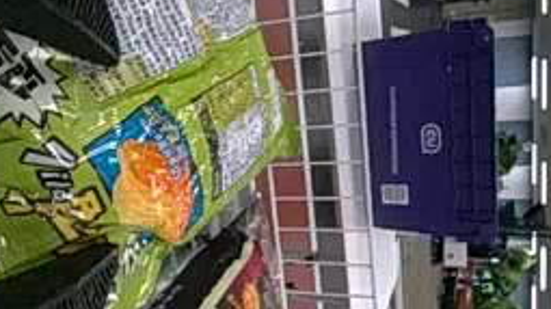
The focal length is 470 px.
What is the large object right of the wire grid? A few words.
dark purple plastic crate
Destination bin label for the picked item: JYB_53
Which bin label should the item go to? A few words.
JYB_53
Please, the length of the purple crate at pixel <431, 182>? Give it in cm. Leave out the unit.
49.9
Does the width of the purple crate at pixel <431, 182> exceed 70 cm?
No
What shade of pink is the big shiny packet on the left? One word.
Green
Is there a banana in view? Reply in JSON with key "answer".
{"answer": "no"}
